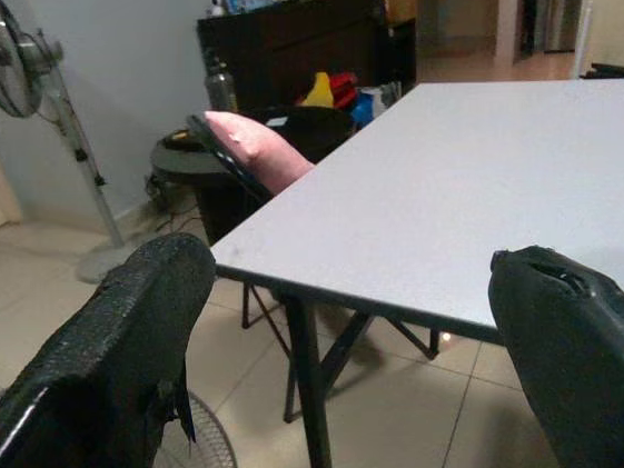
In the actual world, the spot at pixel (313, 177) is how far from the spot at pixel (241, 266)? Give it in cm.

20.3 centimeters

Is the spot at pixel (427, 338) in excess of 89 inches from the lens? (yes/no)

No

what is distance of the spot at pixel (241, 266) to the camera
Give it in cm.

41.2 centimeters

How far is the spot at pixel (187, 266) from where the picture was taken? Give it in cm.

8.5 centimeters

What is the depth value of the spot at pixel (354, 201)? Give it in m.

0.497 meters

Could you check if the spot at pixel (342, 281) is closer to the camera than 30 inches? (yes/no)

Yes

